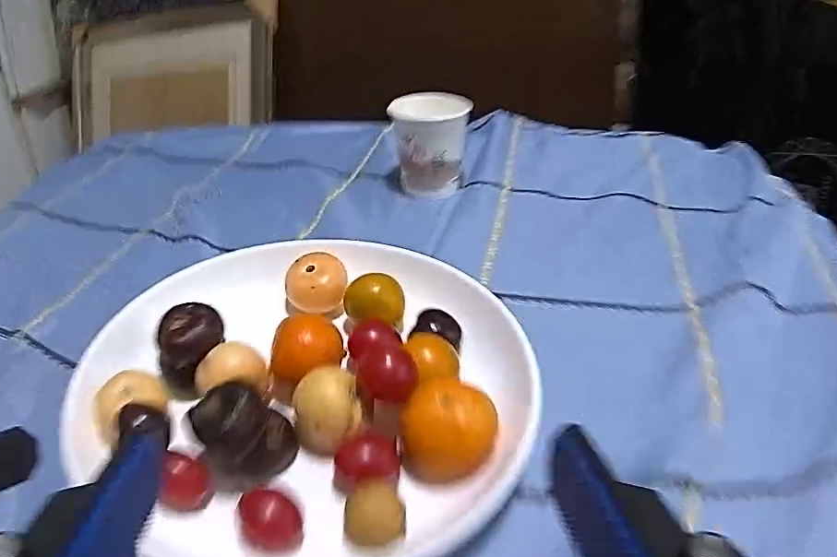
Prompt: If you swept your gaze across the photo from one side edge to the other, which edge, right or left, should you start from to reach the white oval plate at (197, 554) as late as possible?
Response: Right

Prompt: Viewed in portrait after an anticlockwise quarter-turn, does the white oval plate at (197, 554) lie toward the bottom or top?
Response: Bottom

Prompt: Rotate this image 180 degrees: would the paper cup then appear higher than the tan round fruit at (326, 400)?
Response: No

Prompt: Would the red tomato at (269, 516) get closer to the centre if the camera's view shifted left?
Response: Yes

Prompt: From a fixed spot the same distance from both, which of the paper cup or the tan round fruit at (326, 400) would need less zoom to fill the frame?
Response: The paper cup

Prompt: Relative to the paper cup, does the tan round fruit at (326, 400) belong to the background or the foreground of the shot?
Response: The foreground

